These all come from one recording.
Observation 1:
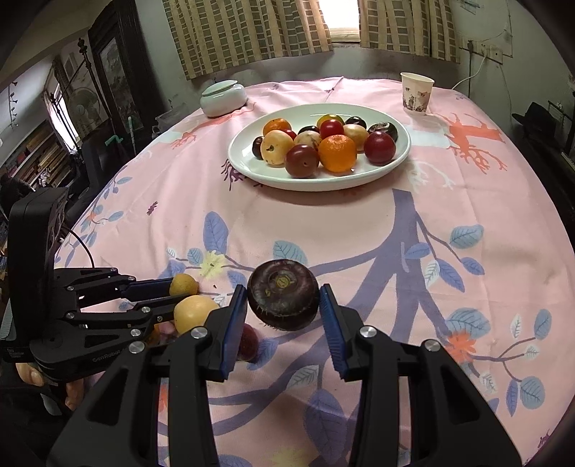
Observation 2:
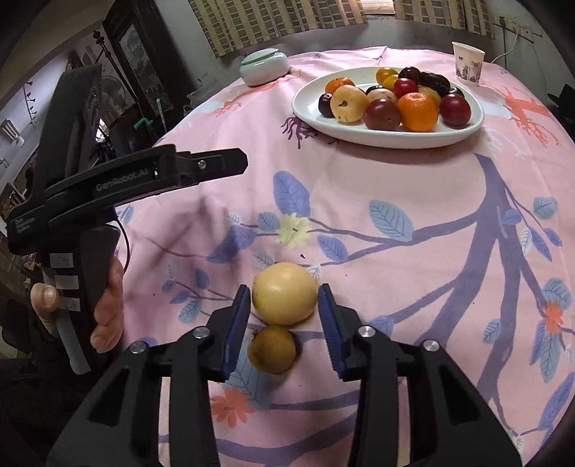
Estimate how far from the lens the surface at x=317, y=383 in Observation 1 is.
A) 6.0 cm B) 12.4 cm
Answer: B
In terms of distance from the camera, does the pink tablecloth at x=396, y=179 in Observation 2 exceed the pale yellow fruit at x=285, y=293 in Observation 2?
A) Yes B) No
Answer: A
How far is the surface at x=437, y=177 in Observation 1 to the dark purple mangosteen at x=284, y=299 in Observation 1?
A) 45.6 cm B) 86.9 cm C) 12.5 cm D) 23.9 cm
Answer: D
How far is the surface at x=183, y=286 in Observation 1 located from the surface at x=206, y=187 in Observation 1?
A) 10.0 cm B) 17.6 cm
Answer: B
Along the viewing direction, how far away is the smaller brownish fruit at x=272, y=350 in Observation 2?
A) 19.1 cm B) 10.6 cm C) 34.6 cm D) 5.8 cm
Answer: B
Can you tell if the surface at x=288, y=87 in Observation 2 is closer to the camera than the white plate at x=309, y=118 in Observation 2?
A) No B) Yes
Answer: A
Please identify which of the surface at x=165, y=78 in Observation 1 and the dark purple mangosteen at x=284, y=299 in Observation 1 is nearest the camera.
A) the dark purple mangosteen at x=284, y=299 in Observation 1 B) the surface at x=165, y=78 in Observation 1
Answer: A
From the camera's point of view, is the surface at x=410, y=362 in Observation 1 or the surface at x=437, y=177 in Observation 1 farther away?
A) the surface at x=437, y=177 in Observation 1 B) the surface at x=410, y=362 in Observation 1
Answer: A
